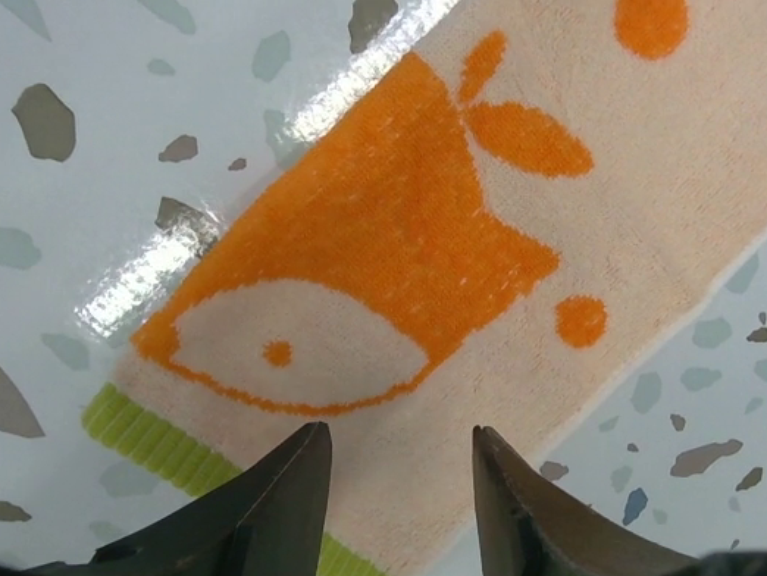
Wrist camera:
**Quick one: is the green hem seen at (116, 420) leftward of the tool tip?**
Yes

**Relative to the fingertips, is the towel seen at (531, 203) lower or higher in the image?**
Higher

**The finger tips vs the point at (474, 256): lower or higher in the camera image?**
Lower

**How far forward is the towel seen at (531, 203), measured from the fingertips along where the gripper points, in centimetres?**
About 7.0 cm

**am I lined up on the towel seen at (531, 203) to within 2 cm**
No

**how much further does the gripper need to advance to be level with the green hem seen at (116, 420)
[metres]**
About 0.017 m

